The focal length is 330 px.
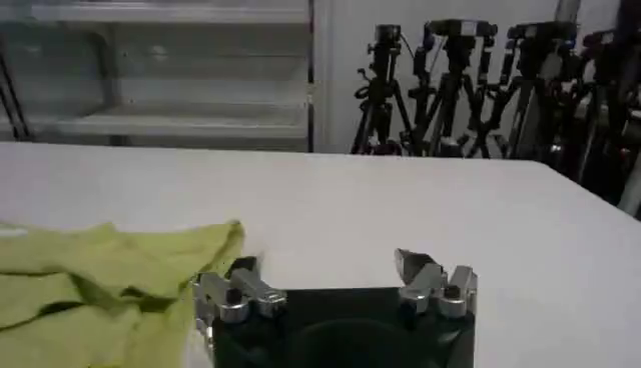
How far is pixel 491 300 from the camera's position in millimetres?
301

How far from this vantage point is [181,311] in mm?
280

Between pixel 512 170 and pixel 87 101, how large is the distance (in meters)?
1.549

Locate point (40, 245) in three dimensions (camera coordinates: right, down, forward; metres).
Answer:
(-0.315, 0.061, 0.363)

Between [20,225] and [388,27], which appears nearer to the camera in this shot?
[20,225]

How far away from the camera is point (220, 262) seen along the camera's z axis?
346 millimetres

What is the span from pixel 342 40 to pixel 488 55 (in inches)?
24.72

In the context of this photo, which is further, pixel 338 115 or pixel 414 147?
pixel 338 115

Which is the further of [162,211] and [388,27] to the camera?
[388,27]

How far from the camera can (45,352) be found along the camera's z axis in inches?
9.52

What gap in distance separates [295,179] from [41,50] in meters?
1.186

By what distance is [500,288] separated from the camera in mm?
317

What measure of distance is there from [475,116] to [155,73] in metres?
1.364

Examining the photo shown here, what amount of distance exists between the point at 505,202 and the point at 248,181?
40.0 centimetres

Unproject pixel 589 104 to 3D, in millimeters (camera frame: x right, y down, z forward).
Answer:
(979, -317, 1211)

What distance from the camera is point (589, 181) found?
4.023ft

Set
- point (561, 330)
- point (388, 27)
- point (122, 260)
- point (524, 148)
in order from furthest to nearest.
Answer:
point (524, 148) > point (388, 27) > point (122, 260) > point (561, 330)

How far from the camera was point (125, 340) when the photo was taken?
9.85 inches

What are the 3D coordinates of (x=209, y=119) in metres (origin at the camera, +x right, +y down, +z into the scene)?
(-0.427, -0.263, 1.232)

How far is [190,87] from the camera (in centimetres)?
146.9

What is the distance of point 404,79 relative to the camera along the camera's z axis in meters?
1.548

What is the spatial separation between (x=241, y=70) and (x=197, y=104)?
24.7 cm

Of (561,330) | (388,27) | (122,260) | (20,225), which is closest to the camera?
(561,330)
